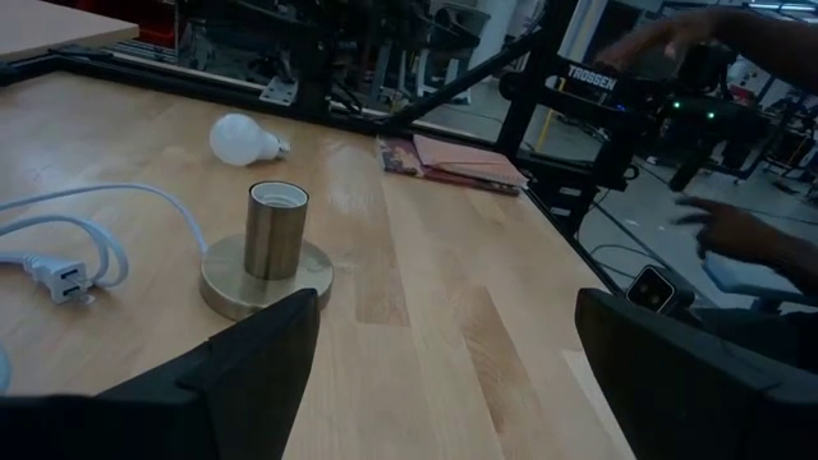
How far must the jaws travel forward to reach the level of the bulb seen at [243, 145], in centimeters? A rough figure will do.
approx. 38 centimeters
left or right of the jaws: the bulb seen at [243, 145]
left
